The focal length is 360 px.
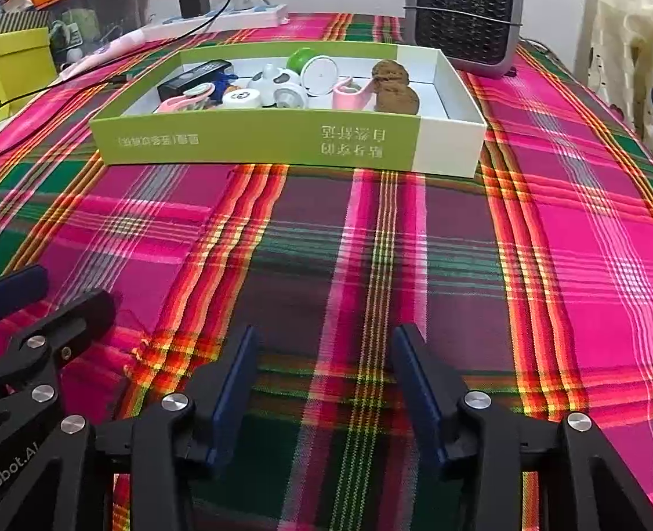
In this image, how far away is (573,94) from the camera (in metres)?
0.308

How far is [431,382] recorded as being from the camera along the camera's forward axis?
85mm

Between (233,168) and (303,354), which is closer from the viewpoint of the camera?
(303,354)

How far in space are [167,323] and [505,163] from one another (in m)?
0.212

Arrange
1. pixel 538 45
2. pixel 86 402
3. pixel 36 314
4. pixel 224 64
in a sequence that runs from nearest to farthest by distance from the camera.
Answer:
pixel 86 402
pixel 36 314
pixel 224 64
pixel 538 45

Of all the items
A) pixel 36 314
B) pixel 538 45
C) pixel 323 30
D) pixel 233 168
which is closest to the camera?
pixel 36 314

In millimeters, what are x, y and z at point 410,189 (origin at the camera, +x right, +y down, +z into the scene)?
(45, -40, 183)

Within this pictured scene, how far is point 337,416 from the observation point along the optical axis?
0.111m

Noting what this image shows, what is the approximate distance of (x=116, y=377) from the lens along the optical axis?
0.383ft

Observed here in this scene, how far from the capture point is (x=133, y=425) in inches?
2.74

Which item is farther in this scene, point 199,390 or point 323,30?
point 323,30

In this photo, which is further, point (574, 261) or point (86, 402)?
point (574, 261)

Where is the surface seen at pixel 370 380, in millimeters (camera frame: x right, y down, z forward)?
(15, 40, 119)

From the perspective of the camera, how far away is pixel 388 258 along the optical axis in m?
0.155

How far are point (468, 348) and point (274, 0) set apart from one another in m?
0.700

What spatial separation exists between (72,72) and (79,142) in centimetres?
26.8

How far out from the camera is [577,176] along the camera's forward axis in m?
0.197

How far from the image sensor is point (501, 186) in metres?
0.188

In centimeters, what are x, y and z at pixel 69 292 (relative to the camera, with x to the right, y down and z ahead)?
(-12.5, 1.5, 14.2)

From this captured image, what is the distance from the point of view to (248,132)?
0.179 metres

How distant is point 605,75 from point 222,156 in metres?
0.754

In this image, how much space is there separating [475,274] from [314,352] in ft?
0.256

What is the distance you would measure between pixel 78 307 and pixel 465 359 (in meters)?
0.147
